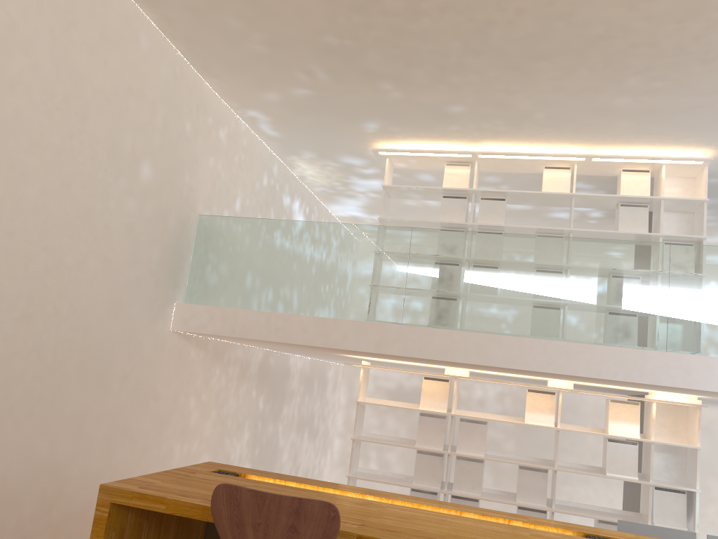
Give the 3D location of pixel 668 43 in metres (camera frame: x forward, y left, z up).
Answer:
(3.92, -1.95, 1.42)

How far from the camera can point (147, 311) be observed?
15.2 feet

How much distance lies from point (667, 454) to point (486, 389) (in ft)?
13.9

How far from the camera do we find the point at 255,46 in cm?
460

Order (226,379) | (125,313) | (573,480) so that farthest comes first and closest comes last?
(573,480) → (226,379) → (125,313)

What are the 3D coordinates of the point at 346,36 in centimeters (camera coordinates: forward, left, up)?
(432, 9, 162)

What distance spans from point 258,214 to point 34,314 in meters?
3.09

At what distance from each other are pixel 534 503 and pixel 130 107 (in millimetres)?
4426

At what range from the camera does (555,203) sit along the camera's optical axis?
19.3 feet

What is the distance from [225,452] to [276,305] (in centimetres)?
203

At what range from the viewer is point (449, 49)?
4302mm

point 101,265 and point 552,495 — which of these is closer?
point 101,265

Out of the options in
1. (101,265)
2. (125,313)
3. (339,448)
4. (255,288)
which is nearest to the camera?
(101,265)

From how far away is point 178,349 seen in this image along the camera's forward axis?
510 centimetres

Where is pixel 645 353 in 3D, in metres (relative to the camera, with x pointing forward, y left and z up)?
(4.11, -1.89, -0.55)

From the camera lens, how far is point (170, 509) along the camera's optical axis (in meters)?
1.93

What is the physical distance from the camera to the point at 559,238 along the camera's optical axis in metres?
4.50

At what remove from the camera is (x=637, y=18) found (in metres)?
3.74

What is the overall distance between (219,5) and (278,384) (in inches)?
175

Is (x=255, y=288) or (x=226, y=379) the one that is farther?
(x=226, y=379)

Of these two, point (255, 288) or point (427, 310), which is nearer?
point (427, 310)

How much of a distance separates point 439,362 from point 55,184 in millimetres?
2902

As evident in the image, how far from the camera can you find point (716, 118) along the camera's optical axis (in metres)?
4.72
